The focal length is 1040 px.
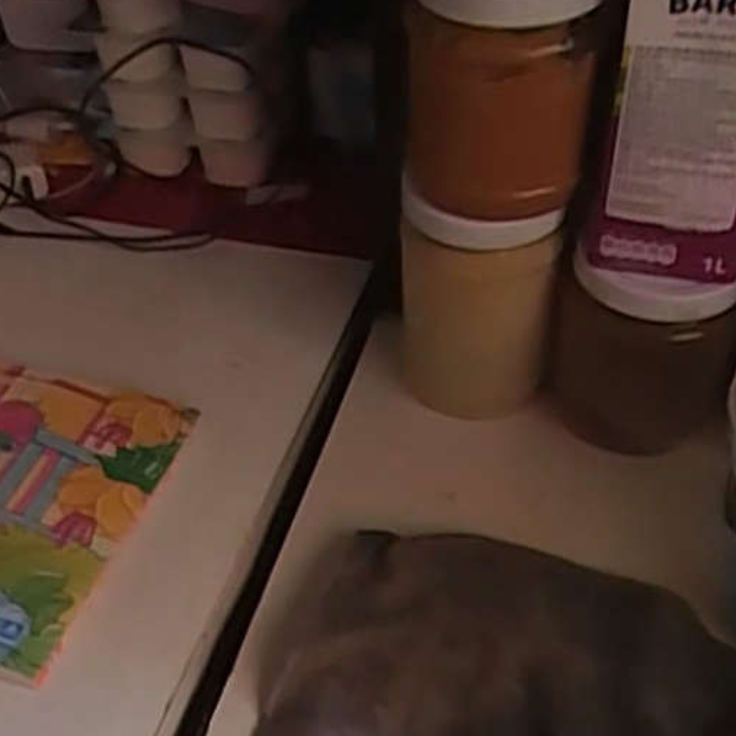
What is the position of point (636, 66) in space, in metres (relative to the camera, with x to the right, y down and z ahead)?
(0.117, -0.132, 0.454)

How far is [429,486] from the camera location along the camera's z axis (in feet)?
1.93

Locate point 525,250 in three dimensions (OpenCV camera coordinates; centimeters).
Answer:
(8.1, -6.0, 53.3)

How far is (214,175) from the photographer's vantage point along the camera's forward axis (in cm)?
81.7

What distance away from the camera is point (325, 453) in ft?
1.99

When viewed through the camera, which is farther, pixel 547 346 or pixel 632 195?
pixel 547 346

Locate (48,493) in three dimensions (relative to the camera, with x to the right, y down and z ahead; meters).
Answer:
(-0.177, 0.070, 0.568)

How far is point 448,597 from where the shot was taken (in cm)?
53.0

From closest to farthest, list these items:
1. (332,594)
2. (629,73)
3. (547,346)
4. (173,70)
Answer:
1. (629,73)
2. (332,594)
3. (547,346)
4. (173,70)

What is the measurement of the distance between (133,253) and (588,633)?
41.8cm

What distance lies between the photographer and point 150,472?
58.4cm

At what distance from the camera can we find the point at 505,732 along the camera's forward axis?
0.48 metres

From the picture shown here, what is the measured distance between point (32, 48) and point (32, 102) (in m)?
0.05

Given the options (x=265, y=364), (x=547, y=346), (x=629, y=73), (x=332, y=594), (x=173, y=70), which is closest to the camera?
(x=629, y=73)

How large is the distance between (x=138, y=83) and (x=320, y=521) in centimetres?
41.1

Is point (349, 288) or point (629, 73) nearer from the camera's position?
point (629, 73)

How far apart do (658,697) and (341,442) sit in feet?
0.73

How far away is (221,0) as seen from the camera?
0.69 meters

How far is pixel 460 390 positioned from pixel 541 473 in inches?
2.88

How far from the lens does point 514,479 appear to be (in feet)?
1.93

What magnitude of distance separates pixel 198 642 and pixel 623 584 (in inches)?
8.51

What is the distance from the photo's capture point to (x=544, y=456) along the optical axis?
59.8cm

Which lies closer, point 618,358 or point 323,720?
point 323,720
